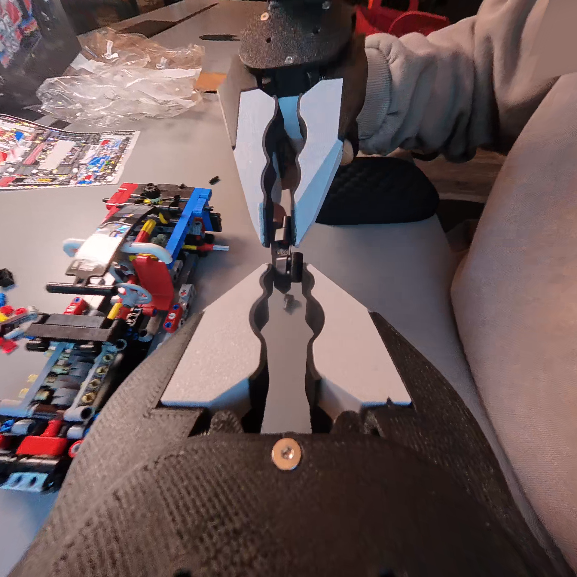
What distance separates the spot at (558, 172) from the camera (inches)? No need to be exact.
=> The spot at (558, 172) sits about 6 in away.
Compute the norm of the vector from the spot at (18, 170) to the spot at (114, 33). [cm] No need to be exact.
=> That's roughly 36 cm.
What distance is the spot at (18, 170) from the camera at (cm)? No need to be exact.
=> The spot at (18, 170) sits about 33 cm away.
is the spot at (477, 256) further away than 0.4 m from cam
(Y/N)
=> N
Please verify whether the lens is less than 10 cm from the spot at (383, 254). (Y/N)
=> N
